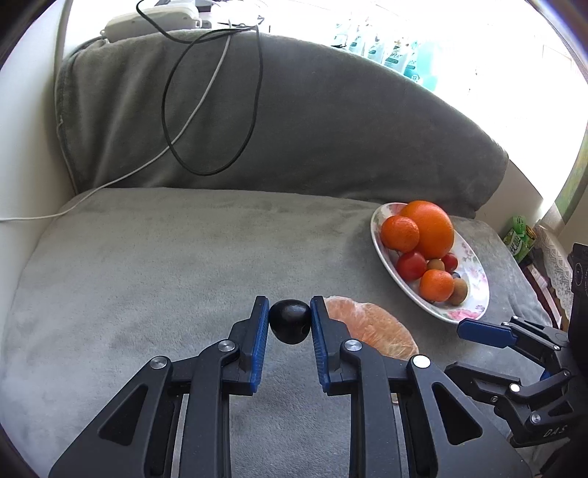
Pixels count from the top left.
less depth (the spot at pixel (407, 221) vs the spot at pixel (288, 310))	the spot at pixel (288, 310)
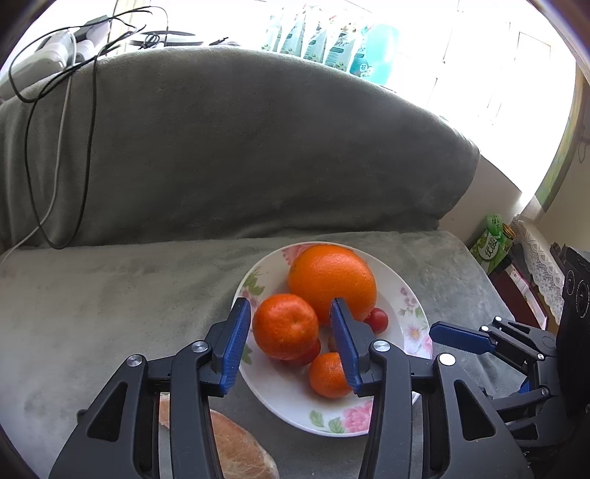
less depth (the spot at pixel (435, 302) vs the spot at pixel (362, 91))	the spot at pixel (362, 91)
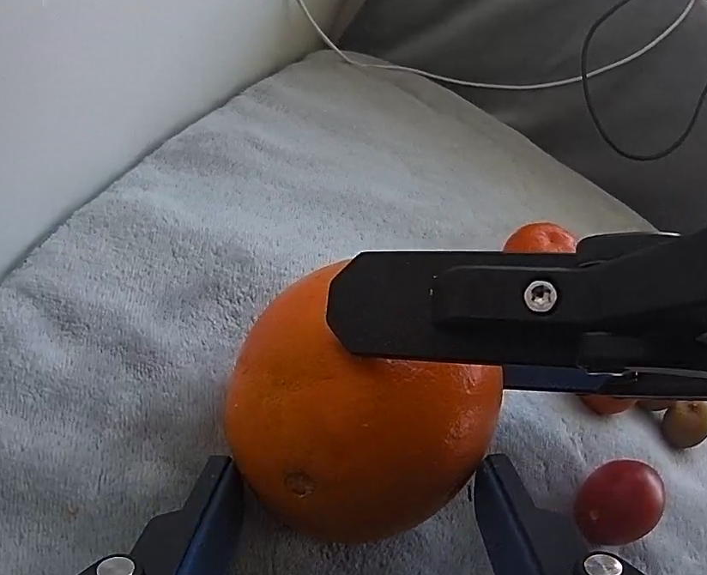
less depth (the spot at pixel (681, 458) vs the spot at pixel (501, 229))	the spot at pixel (681, 458)
